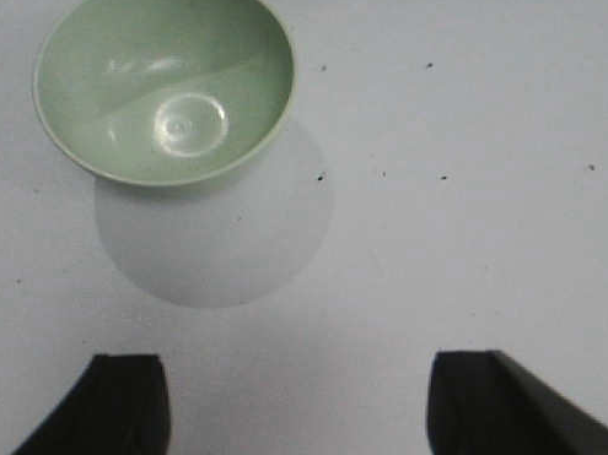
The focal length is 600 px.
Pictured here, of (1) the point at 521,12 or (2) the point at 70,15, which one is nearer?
(2) the point at 70,15

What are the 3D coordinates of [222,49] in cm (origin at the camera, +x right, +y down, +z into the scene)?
(-5.0, -10.9, 37.1)

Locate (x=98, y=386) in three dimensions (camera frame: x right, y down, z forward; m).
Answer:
(-0.033, 0.026, 0.097)

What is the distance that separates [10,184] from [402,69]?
0.247 meters

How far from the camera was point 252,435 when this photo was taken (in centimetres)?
29.8

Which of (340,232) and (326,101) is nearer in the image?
(340,232)

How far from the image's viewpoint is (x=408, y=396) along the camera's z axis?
308 millimetres

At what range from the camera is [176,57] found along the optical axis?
38.5cm

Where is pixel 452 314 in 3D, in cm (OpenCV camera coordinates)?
(7.9, 4.7, 32.6)

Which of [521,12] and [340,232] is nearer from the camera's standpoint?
[340,232]

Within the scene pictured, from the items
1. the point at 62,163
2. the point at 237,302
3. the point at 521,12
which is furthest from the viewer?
the point at 521,12

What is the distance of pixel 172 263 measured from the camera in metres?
0.331

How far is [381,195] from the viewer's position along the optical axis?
35.2cm

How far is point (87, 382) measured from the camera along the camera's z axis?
0.099 metres

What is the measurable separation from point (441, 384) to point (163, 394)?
4.8cm

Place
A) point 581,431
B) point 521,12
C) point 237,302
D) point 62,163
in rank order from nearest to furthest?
point 581,431
point 237,302
point 62,163
point 521,12

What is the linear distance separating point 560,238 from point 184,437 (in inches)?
9.06

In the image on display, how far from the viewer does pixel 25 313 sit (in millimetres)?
316

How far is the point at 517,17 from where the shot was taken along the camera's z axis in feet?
1.341

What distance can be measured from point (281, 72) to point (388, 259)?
0.119 meters

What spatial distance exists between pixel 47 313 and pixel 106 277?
0.114ft

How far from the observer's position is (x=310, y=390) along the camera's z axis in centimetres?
30.7

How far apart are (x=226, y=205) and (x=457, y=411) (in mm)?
263
